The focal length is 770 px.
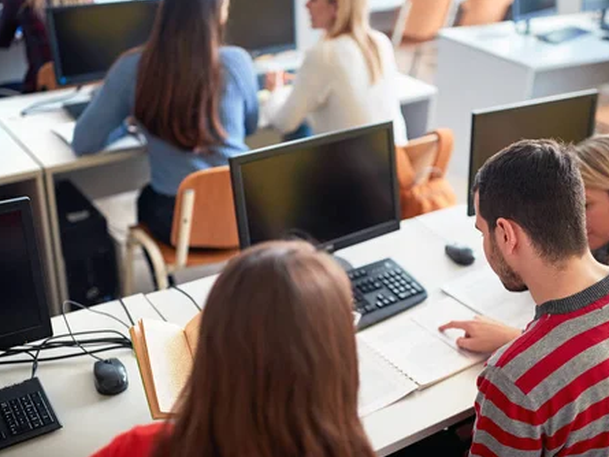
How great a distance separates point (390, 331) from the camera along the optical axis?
5.88 feet

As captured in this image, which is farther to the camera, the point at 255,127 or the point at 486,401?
the point at 255,127

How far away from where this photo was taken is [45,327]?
1589 mm

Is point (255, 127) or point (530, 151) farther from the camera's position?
point (255, 127)

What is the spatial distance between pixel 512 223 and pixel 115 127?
69.2 inches

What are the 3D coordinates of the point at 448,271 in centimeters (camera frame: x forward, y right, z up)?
(206, 38, -12)

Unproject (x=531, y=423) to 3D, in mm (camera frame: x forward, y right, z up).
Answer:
(1269, 377, -324)

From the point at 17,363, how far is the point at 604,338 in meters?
1.18

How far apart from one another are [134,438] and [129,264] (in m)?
1.88

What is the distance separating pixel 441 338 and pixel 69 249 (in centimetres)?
165

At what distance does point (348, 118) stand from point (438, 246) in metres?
0.94

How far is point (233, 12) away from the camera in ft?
11.6

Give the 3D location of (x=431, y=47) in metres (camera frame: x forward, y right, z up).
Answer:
(6.57, 1.08, 1.54)

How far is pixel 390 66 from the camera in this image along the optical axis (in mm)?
3017

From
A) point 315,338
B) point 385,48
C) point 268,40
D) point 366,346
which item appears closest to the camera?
point 315,338

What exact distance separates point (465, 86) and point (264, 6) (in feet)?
4.27

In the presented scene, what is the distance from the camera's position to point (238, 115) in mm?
2775

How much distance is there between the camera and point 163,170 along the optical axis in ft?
9.07

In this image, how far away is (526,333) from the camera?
1324 millimetres

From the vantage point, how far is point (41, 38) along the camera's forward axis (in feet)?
12.4

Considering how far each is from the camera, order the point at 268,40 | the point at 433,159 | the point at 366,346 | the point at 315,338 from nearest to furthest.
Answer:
the point at 315,338
the point at 366,346
the point at 433,159
the point at 268,40

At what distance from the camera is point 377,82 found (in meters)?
2.94

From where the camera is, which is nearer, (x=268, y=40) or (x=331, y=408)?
(x=331, y=408)
